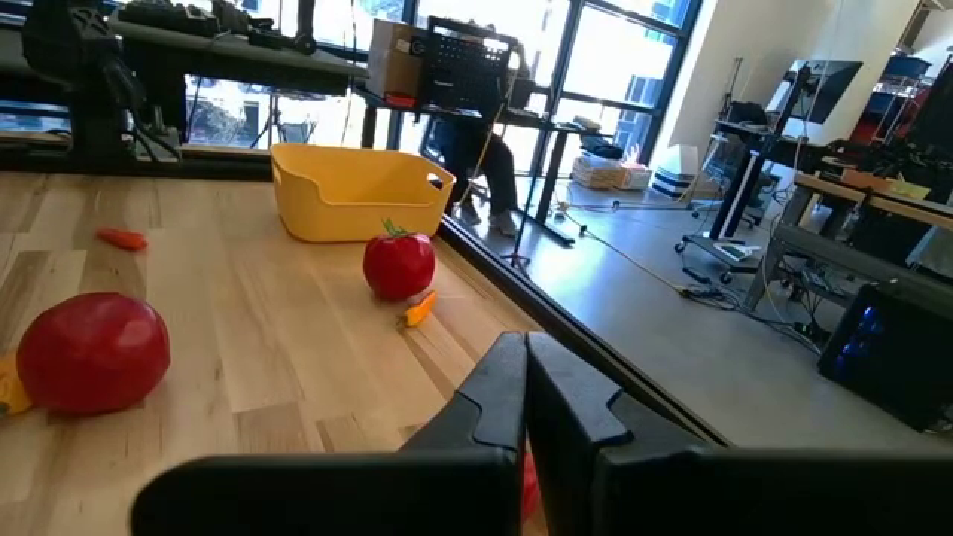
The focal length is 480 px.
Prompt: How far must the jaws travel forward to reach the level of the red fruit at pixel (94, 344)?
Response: 125 mm more.

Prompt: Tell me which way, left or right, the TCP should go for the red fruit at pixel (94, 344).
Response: Should be left.

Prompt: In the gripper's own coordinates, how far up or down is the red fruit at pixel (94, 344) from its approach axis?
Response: It's 69 mm down in the gripper's frame.

